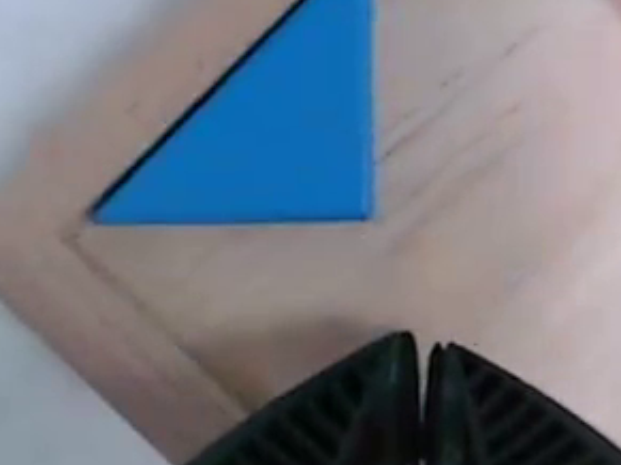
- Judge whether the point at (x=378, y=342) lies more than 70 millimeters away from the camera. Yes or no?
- Yes
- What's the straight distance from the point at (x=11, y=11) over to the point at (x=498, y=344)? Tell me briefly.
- 74 millimeters or so.
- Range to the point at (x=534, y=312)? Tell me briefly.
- Close to 122 millimeters.
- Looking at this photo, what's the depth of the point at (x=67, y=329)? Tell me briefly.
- 122 millimeters.
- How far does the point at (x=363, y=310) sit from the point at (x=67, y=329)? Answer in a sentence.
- I'd say 36 millimeters.
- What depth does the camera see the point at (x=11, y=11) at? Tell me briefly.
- 126 millimeters, roughly.
